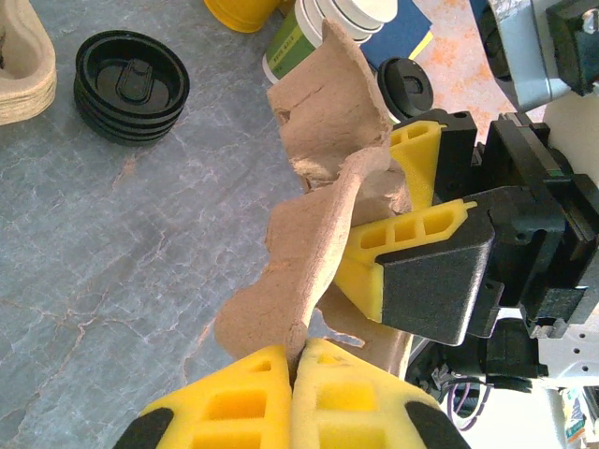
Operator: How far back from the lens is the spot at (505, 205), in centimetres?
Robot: About 12.1 cm
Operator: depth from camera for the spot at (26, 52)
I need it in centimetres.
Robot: About 26.4 cm
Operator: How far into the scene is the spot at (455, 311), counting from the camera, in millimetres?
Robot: About 134 mm
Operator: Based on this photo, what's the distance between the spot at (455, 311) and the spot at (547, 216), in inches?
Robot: About 1.7 in
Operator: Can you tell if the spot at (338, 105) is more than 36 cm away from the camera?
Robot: No
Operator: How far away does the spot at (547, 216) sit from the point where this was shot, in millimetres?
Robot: About 115 mm
